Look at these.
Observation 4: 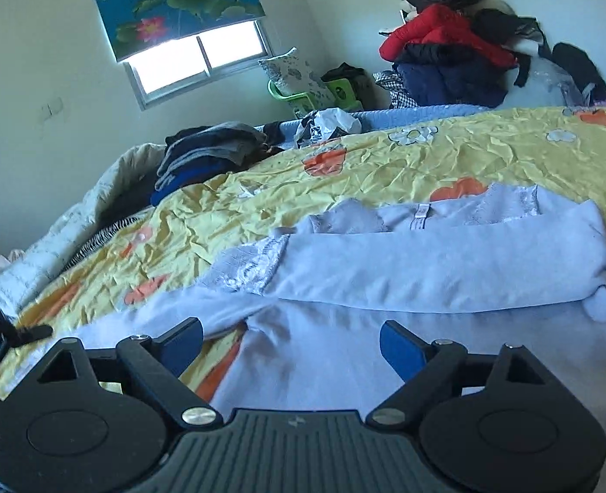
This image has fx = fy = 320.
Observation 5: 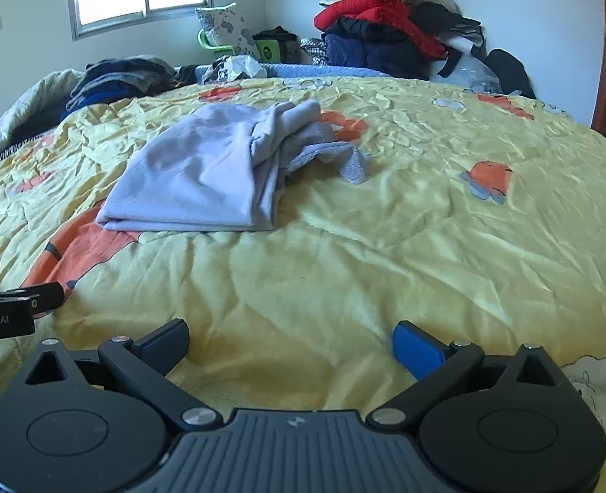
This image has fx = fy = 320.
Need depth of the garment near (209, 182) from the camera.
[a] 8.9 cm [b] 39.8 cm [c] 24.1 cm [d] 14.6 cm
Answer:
[c]
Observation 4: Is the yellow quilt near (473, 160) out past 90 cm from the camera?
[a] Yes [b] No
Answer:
[b]
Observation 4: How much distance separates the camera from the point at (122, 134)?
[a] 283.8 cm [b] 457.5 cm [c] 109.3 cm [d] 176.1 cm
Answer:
[d]
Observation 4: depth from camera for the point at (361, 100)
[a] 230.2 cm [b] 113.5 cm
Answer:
[a]
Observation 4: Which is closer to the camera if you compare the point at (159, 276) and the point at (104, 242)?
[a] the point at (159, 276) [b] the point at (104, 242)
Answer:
[a]
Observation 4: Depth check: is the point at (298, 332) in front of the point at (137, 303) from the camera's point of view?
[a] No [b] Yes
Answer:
[b]
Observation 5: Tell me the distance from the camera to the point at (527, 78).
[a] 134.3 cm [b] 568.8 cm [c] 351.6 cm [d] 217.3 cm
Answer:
[a]
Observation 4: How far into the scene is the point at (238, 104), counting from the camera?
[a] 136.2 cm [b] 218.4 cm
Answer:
[b]
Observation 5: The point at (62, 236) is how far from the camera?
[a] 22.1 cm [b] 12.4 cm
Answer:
[a]
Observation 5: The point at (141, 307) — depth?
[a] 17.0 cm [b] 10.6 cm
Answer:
[a]
